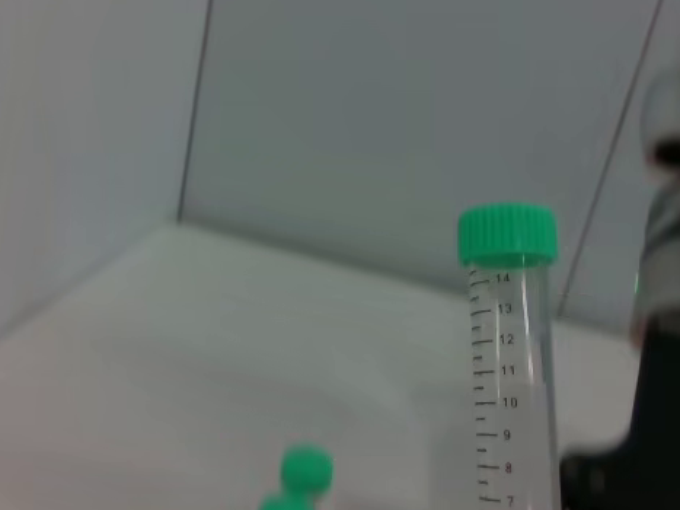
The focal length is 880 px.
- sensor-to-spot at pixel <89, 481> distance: 491 mm
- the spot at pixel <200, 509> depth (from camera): 491 mm
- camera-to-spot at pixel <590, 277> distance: 828 mm
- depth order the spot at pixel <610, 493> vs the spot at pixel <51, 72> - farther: the spot at pixel <51, 72>
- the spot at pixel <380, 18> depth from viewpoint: 774 mm
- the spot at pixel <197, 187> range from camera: 864 mm
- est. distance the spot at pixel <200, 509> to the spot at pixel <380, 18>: 462 mm
